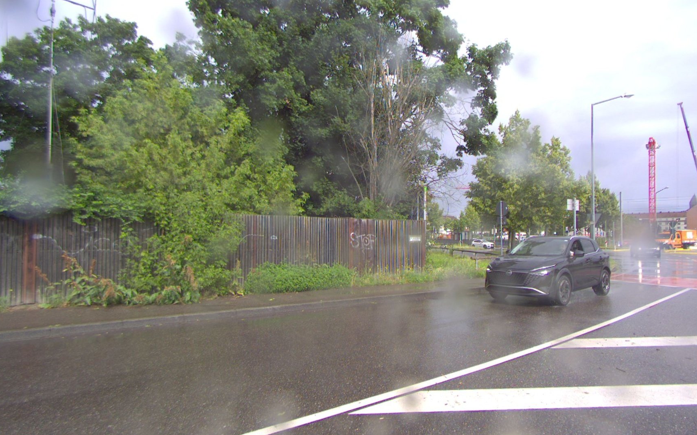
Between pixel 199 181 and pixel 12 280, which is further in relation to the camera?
pixel 199 181

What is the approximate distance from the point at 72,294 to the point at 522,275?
10.3 metres

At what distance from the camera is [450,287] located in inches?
456

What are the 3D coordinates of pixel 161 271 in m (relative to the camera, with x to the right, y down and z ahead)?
(-4.22, 1.18, 9.16)

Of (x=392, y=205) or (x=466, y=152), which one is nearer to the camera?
(x=392, y=205)

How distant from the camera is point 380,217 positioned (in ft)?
44.6

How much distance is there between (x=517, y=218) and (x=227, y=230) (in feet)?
104

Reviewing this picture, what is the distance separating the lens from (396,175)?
14198 mm

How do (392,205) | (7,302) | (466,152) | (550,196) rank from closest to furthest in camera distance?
(7,302) < (392,205) < (466,152) < (550,196)

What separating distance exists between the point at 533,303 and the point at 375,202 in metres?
6.58

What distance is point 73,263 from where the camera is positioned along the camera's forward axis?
344 inches

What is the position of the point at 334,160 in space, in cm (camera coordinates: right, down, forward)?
(-56, -219, 1610)

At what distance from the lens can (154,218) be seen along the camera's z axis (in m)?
9.57

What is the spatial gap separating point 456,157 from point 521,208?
45.3 ft

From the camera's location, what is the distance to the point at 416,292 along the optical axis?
426 inches

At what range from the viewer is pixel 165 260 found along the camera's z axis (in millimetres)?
8622

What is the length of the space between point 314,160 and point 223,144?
3581 mm

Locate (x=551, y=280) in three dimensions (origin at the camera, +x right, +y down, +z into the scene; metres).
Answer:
(4.87, 1.45, 9.44)

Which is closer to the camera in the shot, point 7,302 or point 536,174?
point 7,302

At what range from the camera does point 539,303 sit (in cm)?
939

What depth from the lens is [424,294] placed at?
1100 centimetres

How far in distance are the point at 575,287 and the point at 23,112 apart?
30.2 m

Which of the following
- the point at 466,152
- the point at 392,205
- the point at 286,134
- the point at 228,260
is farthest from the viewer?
the point at 466,152
